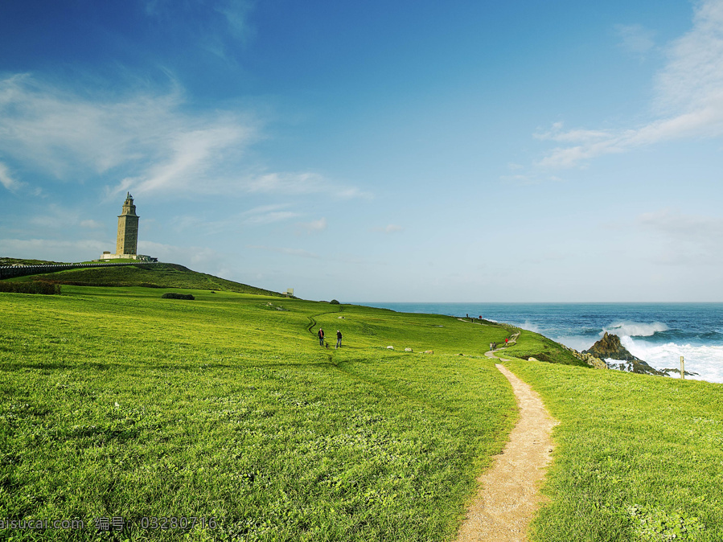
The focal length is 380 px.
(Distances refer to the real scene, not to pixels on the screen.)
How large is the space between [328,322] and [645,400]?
5003cm

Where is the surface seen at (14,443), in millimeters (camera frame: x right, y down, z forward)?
(-9315, 4684, 10687)

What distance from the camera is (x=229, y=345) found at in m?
31.0

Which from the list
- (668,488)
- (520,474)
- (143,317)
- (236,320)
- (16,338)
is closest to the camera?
(668,488)

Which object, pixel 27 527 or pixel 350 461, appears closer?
pixel 27 527

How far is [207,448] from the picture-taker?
12.1 m

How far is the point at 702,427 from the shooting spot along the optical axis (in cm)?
1508

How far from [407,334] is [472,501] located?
55191 millimetres

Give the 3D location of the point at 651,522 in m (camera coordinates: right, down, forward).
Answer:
(7.02, 6.09, 8.74)

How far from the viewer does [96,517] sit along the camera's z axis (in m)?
8.47

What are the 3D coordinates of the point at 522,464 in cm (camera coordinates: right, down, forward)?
(562, 677, 1285)

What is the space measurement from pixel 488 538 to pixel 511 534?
2.01ft

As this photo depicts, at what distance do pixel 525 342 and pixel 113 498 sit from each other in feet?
212

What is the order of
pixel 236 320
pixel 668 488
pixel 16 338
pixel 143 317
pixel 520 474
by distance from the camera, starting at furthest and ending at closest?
pixel 236 320, pixel 143 317, pixel 16 338, pixel 520 474, pixel 668 488

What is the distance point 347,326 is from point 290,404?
149 ft

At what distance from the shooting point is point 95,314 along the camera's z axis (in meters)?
36.7

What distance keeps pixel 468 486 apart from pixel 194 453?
8.30m

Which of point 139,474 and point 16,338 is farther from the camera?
point 16,338

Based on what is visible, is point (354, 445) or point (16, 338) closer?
point (354, 445)

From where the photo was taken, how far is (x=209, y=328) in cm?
3973

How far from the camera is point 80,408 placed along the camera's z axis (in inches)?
542

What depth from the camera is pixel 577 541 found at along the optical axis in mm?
8384

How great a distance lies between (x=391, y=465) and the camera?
12029mm
